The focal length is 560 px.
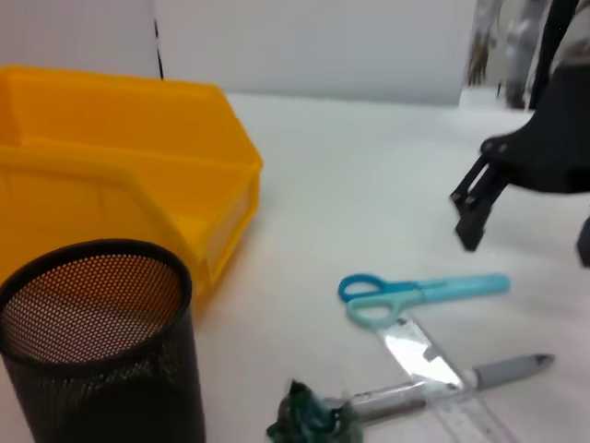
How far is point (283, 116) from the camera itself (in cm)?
68.7

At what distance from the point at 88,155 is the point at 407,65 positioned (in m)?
0.434

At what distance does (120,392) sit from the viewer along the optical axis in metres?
0.221

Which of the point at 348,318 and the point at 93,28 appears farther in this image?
the point at 93,28

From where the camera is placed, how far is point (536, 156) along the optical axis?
10.71 inches

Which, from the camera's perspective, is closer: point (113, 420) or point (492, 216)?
point (113, 420)

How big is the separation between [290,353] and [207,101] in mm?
198

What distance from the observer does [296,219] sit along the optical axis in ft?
1.593

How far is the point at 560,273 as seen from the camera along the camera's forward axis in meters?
0.420

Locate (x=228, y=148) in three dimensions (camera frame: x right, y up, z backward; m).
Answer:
(-0.047, 0.059, -0.439)

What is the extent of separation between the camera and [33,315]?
10.24 inches

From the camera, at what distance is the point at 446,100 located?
29.19 inches

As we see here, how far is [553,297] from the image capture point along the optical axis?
39.7cm

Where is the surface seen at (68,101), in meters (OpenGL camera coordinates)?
(-0.175, 0.097, -0.451)

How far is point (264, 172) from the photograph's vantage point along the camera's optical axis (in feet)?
1.844

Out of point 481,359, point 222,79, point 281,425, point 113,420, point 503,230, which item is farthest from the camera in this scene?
point 222,79

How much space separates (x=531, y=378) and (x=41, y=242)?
31.4cm

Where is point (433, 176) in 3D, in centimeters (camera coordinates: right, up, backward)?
(14.2, 4.6, -55.3)

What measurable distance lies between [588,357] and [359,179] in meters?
0.263

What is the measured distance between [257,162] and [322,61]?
0.349m

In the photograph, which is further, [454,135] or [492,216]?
[454,135]

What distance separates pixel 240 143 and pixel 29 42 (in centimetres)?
24.4

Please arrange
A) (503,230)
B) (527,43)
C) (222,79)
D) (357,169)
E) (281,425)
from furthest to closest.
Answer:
1. (527,43)
2. (222,79)
3. (357,169)
4. (503,230)
5. (281,425)
